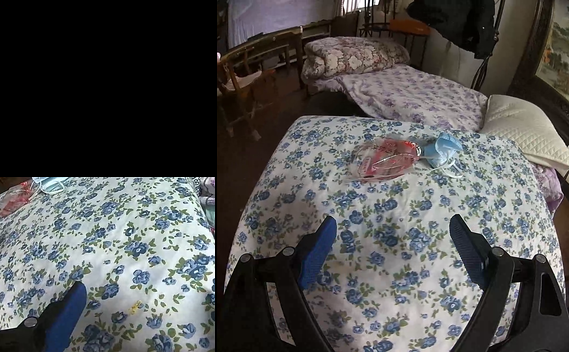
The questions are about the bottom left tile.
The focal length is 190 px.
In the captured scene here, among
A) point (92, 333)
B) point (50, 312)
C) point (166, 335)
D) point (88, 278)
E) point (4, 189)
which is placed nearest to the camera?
point (50, 312)

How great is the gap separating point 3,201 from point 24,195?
61 mm

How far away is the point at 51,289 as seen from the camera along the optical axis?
0.178 meters

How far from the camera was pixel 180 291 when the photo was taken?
13.1cm

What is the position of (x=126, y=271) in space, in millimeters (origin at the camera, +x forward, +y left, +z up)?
(160, -16, -6)

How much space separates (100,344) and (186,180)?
0.709ft

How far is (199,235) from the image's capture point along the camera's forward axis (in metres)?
0.153

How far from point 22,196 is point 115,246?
240 mm

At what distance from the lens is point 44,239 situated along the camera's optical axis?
0.761 feet

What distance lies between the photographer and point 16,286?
20.0cm

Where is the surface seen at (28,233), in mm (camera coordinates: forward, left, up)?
(256, 116, 39)

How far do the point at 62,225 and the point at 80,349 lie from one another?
155mm

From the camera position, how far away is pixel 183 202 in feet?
0.605

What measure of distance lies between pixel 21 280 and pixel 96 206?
0.131 meters

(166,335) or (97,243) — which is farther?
(97,243)

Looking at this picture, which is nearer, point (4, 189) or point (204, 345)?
point (204, 345)

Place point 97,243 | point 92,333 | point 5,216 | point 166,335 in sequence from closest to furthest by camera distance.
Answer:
point 166,335 < point 92,333 < point 97,243 < point 5,216

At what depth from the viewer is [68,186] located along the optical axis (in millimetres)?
311

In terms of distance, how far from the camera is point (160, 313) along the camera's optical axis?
12.7cm

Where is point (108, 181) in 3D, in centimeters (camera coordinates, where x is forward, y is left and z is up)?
(27.4, 0.3, 12.7)

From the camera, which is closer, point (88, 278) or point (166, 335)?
point (166, 335)

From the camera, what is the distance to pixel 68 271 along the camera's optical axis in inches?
7.26

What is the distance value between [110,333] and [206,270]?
0.087 meters
